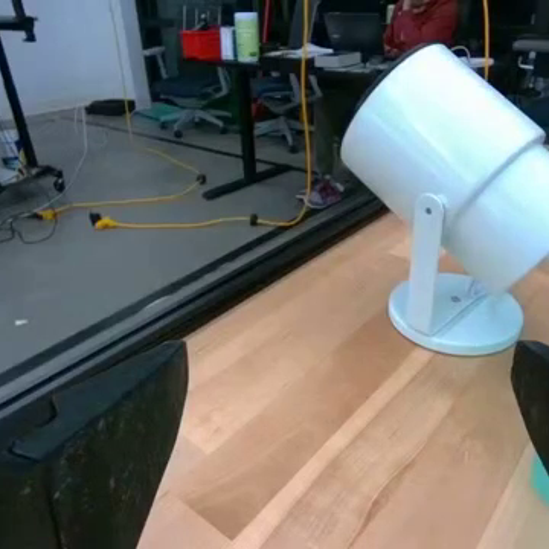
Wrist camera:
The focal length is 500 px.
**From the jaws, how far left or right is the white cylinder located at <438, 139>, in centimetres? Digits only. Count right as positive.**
6.8

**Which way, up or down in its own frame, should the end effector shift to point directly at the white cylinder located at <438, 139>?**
up

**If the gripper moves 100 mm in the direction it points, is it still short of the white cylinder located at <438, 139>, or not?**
Yes.

